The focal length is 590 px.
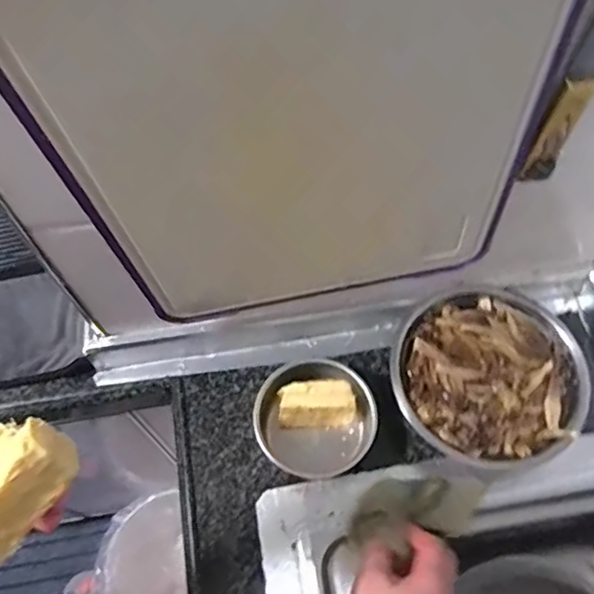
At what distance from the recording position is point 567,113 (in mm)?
387

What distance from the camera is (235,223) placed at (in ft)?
1.71

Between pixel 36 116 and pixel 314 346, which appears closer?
pixel 36 116

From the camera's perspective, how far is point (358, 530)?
20.72 inches

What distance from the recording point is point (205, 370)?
0.64 metres

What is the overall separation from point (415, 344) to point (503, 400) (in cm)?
9.8

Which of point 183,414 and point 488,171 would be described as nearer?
point 488,171

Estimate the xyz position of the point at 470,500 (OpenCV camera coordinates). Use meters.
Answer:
(0.164, 0.192, 0.553)

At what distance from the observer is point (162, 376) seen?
0.63 metres

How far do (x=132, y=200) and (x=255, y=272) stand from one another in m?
0.15

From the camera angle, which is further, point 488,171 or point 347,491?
point 347,491

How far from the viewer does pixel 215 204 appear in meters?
0.50

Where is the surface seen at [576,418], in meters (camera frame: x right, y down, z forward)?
(0.263, 0.114, 0.551)

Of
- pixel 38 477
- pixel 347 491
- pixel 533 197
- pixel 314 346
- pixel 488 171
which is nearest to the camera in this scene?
pixel 38 477

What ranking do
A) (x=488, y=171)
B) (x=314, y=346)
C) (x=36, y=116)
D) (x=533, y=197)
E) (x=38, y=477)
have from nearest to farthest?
(x=38, y=477), (x=36, y=116), (x=488, y=171), (x=533, y=197), (x=314, y=346)

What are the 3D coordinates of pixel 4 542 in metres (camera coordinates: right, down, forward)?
(-0.132, 0.111, 0.264)

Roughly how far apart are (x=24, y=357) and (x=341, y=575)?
40.5 centimetres

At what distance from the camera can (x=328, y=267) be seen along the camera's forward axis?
0.59 metres

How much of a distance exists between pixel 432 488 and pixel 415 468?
2.9cm

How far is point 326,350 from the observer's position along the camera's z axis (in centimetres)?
65.5

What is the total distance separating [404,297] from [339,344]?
0.09 metres

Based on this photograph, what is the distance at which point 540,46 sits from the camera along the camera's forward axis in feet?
1.09

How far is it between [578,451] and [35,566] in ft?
3.99
